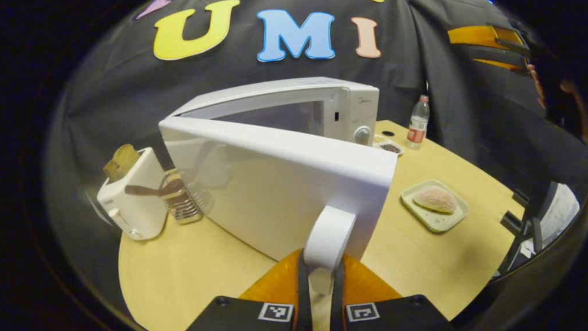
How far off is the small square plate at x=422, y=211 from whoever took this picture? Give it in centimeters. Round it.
The small square plate at x=422, y=211 lies at roughly 35cm from the camera.
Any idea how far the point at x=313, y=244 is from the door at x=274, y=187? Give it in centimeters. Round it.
From the point at x=313, y=244 to the door at x=274, y=187 it is 6cm.
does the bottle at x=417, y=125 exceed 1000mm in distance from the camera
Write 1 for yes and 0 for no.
0
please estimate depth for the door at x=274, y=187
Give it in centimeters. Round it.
The z-distance from the camera to the door at x=274, y=187 is 15cm.
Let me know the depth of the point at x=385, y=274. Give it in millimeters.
The point at x=385, y=274 is at a depth of 243mm.
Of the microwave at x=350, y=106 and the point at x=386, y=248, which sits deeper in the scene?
Looking at the microwave at x=350, y=106 and the point at x=386, y=248, the one further back is the microwave at x=350, y=106.
